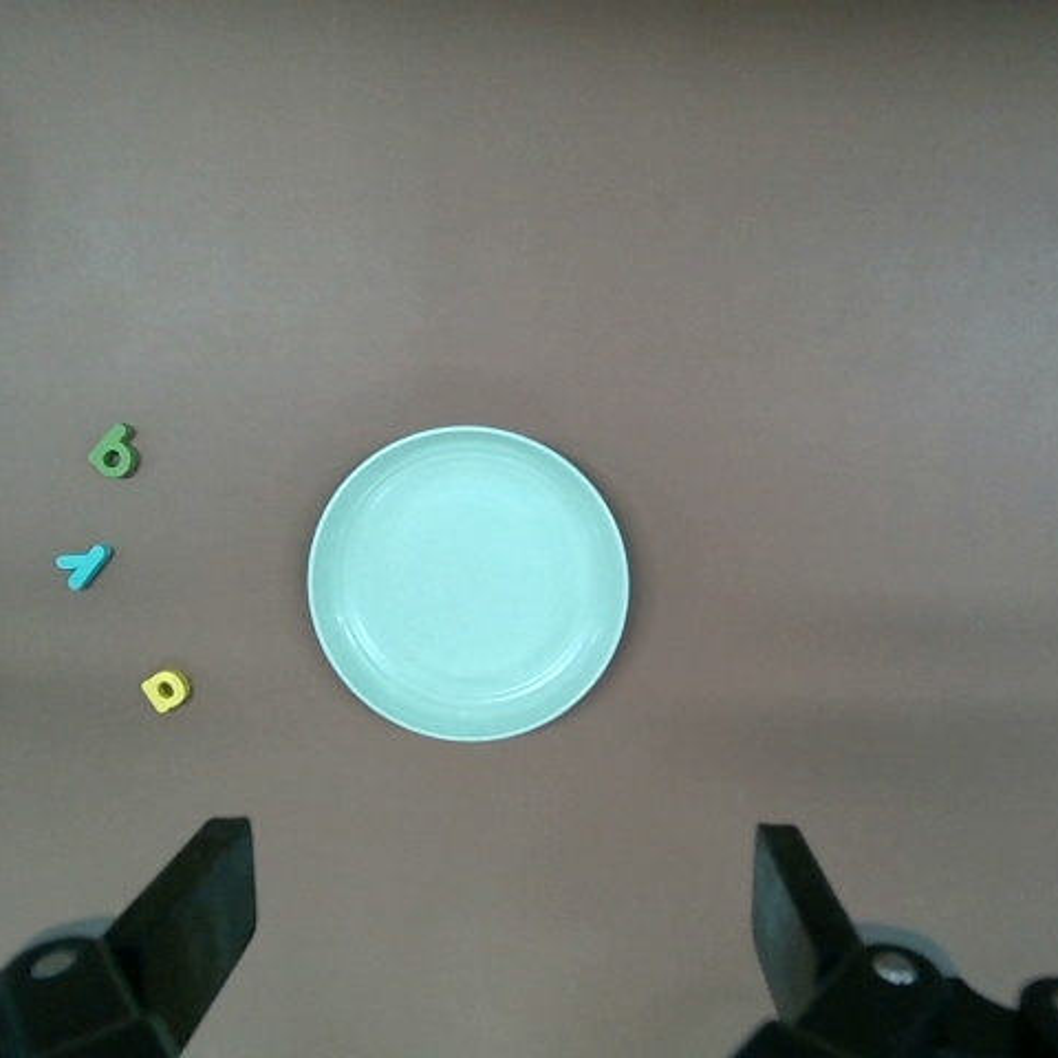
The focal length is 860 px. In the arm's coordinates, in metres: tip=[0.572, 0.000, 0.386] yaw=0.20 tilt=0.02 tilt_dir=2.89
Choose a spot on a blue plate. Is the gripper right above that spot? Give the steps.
Blue plate: at (466, 563)
Spot straight below the gripper: (553, 560)
Gap right in the image ~ -0.056 m
Gap up in the image ~ -0.002 m
Image right, in the arm's axes = (cos(yaw), sin(yaw)) = (cos(0.20), sin(0.20)) = (0.980, 0.199)
Image up, in the arm's axes = (-sin(yaw), cos(yaw)) = (-0.199, 0.980)
Move = gap right * image right + gap up * image up = -0.056 * (0.980, 0.199) + (-0.002) * (-0.199, 0.980) = (-0.054, -0.013) m
Goal = tip + move = (0.572, 0.000) + (-0.054, -0.013) = (0.518, -0.013) m
Distance to move = sqrt((-0.054)**2 + (-0.013)**2) = 0.056 m
Lined up (within 0.02 m)? 0.056 >= 0.02, so no
